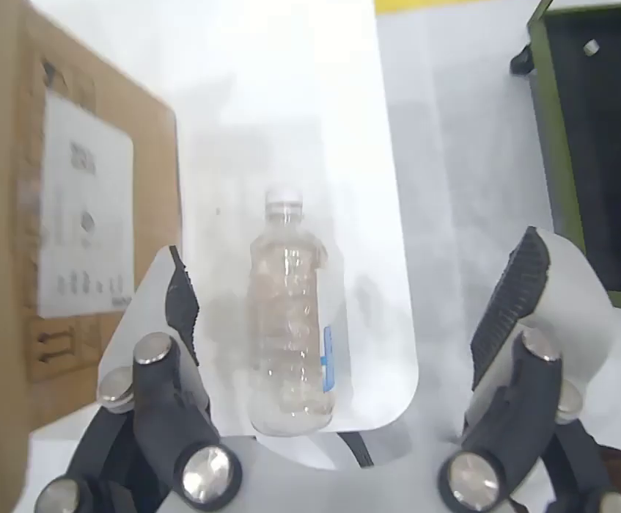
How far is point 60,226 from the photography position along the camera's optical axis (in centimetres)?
20.8

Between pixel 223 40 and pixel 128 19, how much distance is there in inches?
4.28

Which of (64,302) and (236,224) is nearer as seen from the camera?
(64,302)

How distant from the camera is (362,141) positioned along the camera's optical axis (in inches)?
12.30

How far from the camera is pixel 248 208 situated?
33.2 centimetres

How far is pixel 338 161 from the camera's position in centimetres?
31.6

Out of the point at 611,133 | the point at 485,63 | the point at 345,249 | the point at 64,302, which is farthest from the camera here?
the point at 485,63

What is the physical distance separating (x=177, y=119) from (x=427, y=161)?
68.7cm

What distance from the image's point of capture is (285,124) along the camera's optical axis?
1.074ft

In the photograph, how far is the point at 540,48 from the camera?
70.9 cm

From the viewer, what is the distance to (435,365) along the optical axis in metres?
0.87

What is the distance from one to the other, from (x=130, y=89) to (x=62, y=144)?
0.10 m

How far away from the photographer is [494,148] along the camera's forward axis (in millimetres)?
850

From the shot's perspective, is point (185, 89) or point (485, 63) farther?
point (485, 63)

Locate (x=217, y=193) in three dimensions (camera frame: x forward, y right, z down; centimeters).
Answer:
(33.8, -8.8, -5.8)

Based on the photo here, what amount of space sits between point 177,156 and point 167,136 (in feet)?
0.07

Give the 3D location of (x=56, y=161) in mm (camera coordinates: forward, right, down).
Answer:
(206, -143, -53)
